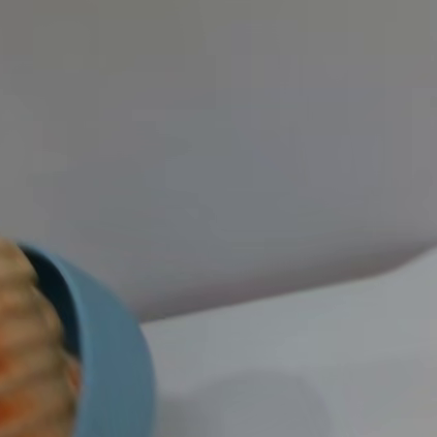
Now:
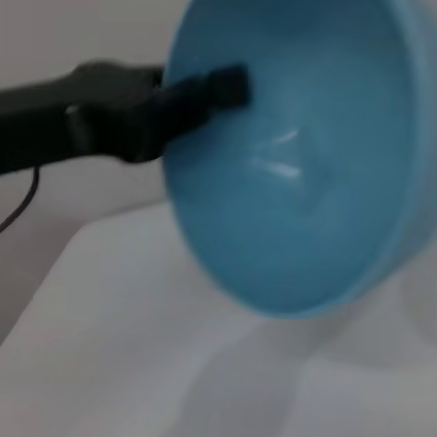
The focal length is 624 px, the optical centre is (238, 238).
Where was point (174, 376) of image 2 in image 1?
out of view
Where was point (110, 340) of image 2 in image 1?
out of view
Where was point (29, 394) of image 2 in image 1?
out of view
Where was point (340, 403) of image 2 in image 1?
out of view
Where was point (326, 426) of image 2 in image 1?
out of view
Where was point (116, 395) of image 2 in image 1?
out of view
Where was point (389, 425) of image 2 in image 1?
out of view
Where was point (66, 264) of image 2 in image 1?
out of view
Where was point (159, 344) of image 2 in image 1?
out of view
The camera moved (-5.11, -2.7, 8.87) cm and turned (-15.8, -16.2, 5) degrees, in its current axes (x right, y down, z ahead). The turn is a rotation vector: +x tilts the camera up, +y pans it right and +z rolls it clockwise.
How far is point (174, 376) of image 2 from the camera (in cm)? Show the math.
Match in image 1: out of view, so can't triangulate
Depth ≈ 47.7 cm
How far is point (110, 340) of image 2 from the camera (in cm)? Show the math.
Match in image 1: out of view, so can't triangulate
Depth ≈ 58.8 cm
